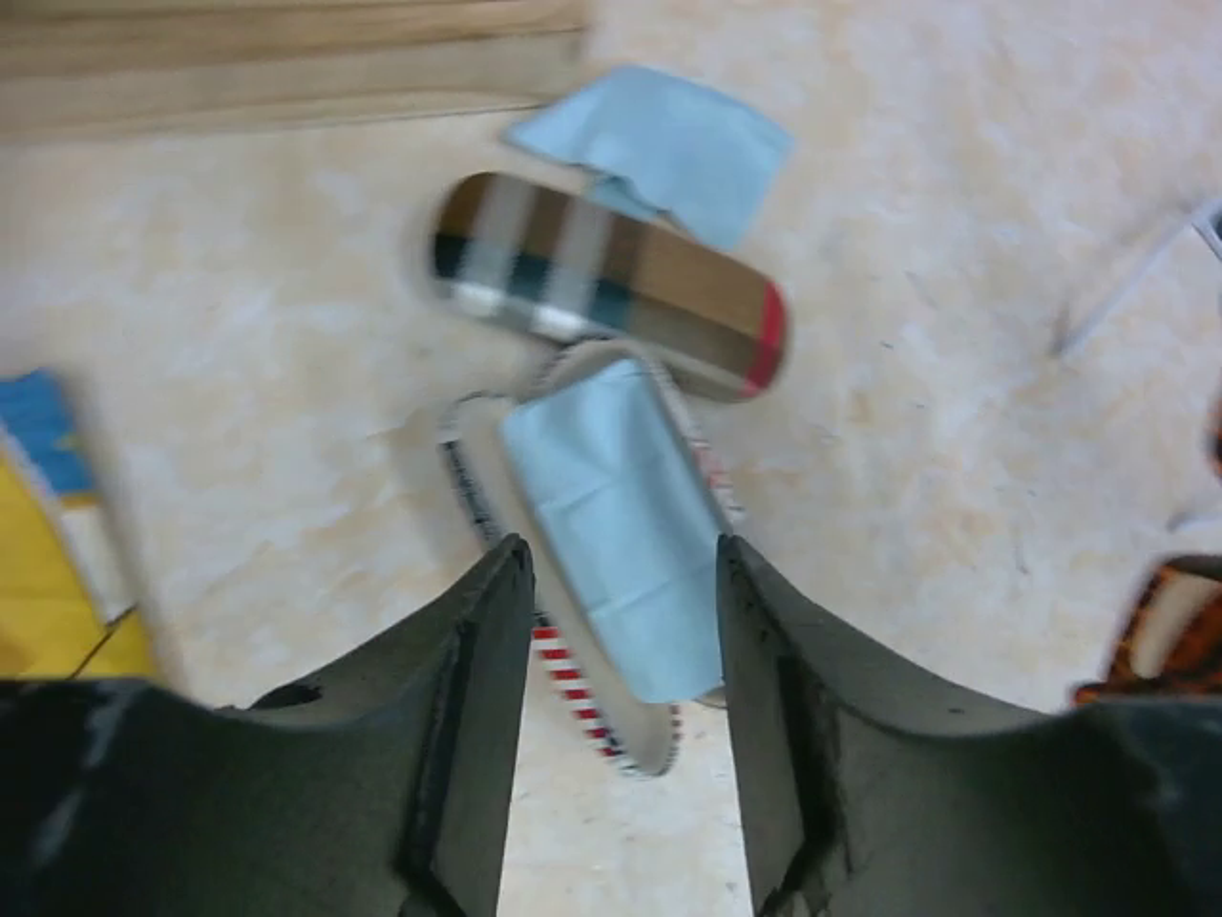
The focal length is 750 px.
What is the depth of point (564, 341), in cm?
30.8
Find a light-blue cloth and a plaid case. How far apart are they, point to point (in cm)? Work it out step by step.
Light-blue cloth: pixel (617, 495), depth ≈ 30.9 cm
Plaid case: pixel (531, 258), depth ≈ 29.2 cm
Offset across the image ≈ 9.9 cm
Depth offset = 30.9 − 29.2 = 1.7 cm
Straight-line distance = √(offset across the image² + depth offset²) = √(9.9² + 1.7²) = 10.0 cm
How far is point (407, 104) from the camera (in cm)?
31.7
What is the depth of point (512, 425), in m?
0.309
